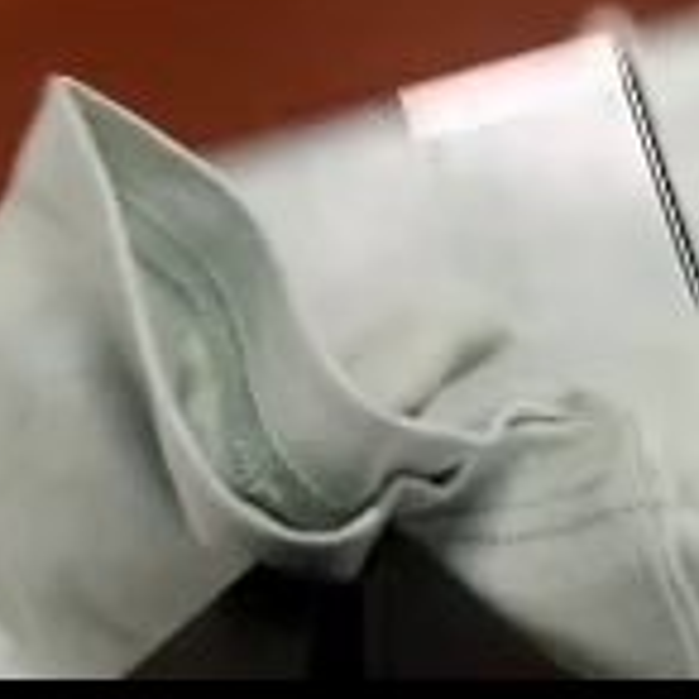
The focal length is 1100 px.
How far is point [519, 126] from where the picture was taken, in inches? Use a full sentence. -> Looking through the camera, point [519, 126] is about 19.1 in away.
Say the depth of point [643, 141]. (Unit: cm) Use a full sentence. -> The camera is separated from point [643, 141] by 47.2 cm.
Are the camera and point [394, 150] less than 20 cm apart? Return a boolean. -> False
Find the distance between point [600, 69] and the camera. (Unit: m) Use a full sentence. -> The distance from the camera to point [600, 69] is 0.491 m.
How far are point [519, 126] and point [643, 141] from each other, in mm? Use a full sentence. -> Measured point to point, point [519, 126] and point [643, 141] are 53 mm apart.
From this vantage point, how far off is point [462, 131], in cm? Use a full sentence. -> Point [462, 131] is at a depth of 48.6 cm.
